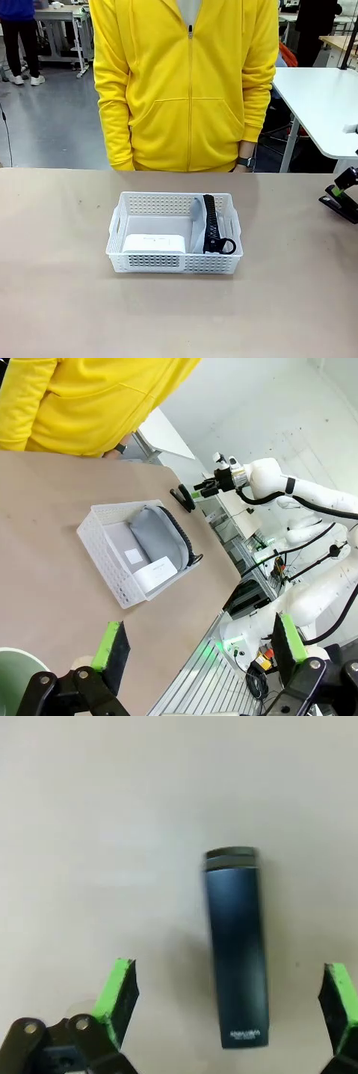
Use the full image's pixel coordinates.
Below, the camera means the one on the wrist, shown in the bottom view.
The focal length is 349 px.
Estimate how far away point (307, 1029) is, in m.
0.22
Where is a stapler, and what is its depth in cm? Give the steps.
Location: (238, 947)
Edge pixels: (212, 950), (264, 945)
Apparent size = √((264 − 212)² + (950 − 945)²) = 52 px
Physical size ≈ 2.7 cm
Distance from the camera = focal length × physical size / apparent size = 349 × 2.7 / 52 = 18.1 cm
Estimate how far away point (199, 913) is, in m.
0.22
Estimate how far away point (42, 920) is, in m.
0.23
